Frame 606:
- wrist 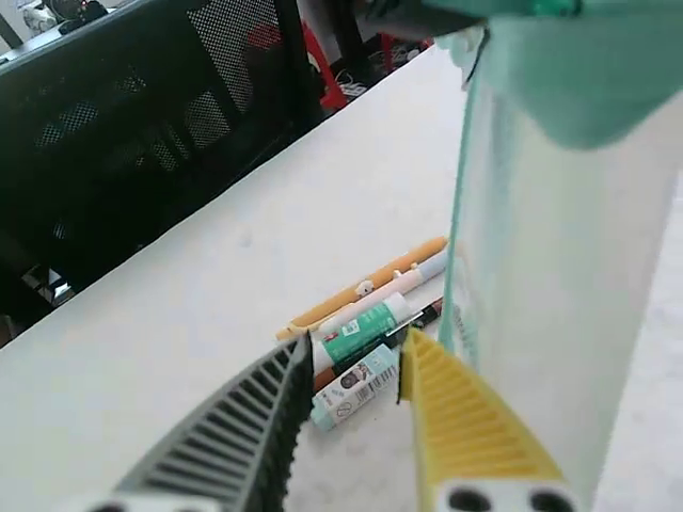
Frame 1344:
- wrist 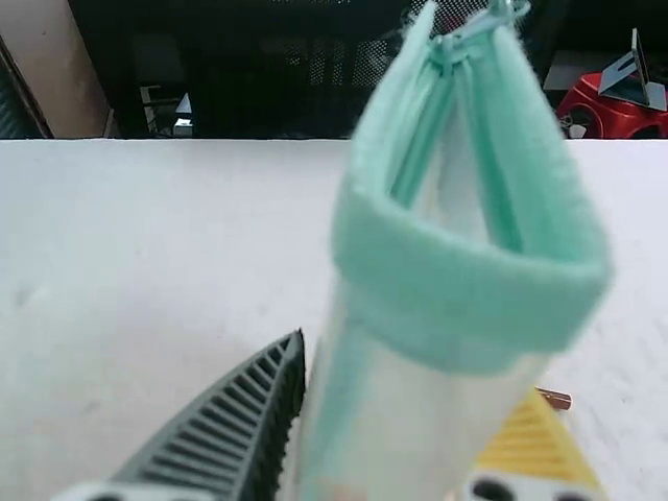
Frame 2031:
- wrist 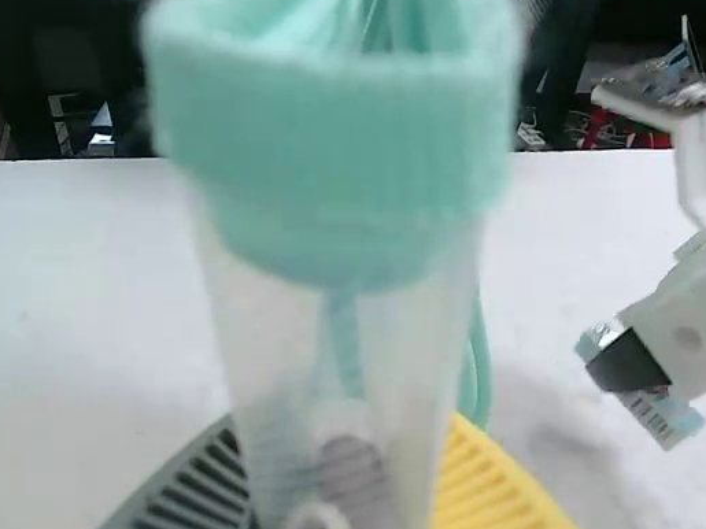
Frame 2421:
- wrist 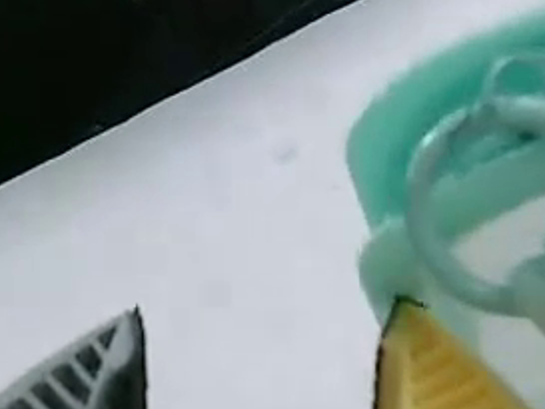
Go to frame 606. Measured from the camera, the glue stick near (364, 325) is 32.0 centimeters away.
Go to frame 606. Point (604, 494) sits 22.0 centimeters from the camera.
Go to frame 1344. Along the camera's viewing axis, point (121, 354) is 28.8 centimeters out.
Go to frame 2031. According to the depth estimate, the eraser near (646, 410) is 26.1 centimeters from the camera.
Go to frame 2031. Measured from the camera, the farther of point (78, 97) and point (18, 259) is point (78, 97).
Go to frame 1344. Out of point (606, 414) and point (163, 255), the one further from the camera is point (163, 255).
